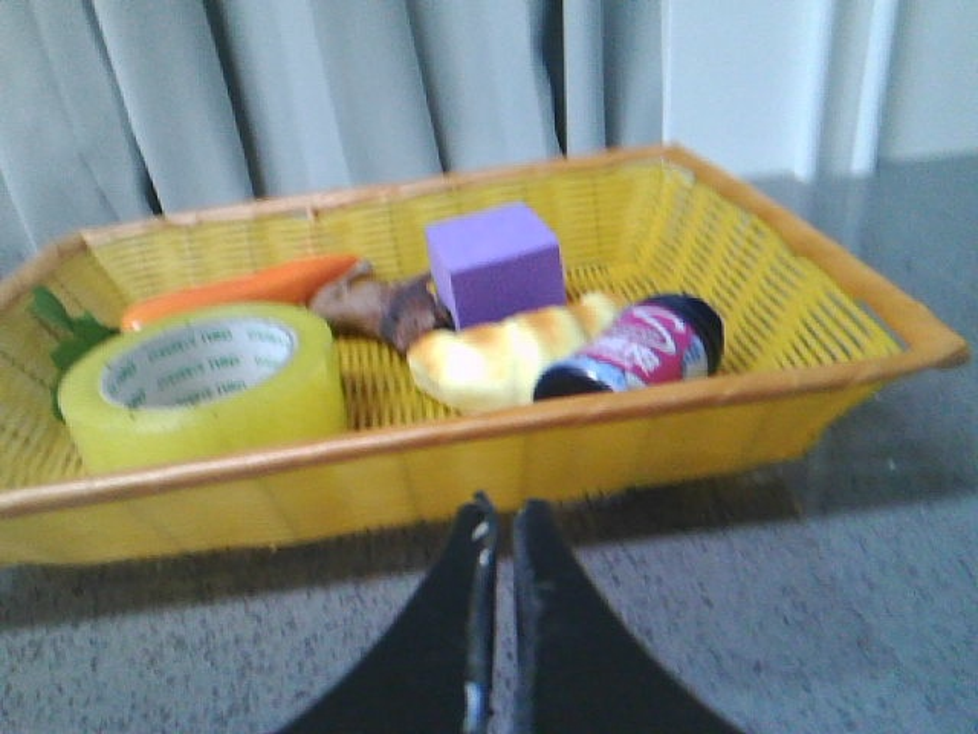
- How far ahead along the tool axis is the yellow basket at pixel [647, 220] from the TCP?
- about 0.373 meters
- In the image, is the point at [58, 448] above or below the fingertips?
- above
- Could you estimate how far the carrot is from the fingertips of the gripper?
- about 0.353 meters
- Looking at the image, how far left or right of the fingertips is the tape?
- 0.135 meters to the left
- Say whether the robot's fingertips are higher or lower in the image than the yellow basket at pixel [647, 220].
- lower
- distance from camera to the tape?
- about 0.372 meters
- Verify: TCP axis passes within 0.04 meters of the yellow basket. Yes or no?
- no
